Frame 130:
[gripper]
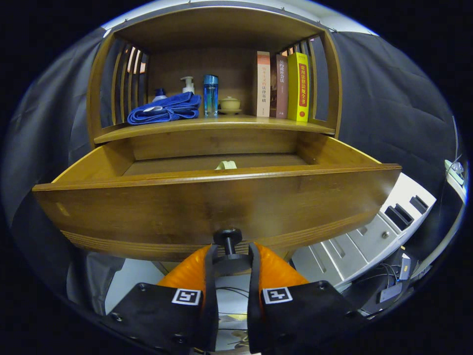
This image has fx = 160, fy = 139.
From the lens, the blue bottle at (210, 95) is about 0.487 meters away.
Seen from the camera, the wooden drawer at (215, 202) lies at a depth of 0.125 meters.
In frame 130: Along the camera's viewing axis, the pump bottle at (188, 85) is 0.466 meters out.
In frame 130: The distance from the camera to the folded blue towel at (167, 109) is 0.316 meters.
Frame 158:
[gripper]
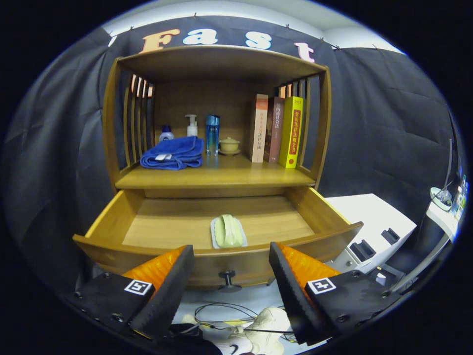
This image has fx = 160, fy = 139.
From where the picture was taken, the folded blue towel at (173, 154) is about 0.433 meters away.
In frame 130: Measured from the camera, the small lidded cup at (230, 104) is 0.483 meters away.
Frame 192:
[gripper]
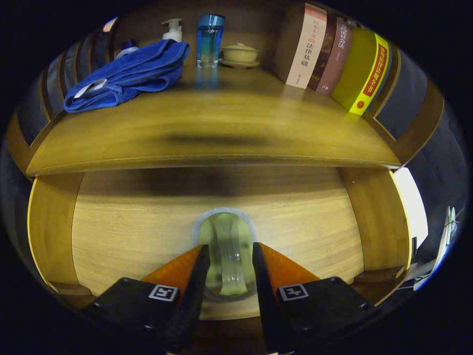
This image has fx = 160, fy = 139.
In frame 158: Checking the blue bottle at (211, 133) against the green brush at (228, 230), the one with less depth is the green brush.
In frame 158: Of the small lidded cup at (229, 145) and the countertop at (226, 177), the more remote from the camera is the small lidded cup.
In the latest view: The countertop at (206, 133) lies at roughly 0.109 meters from the camera.
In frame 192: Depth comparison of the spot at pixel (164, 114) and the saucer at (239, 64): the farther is the saucer at (239, 64).
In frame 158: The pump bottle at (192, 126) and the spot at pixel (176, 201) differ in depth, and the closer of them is the spot at pixel (176, 201).
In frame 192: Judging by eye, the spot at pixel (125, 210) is 0.183 meters from the camera.
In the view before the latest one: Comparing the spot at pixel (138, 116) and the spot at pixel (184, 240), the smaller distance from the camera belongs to the spot at pixel (184, 240).
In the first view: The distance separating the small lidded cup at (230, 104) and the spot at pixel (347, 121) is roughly 0.890 meters.
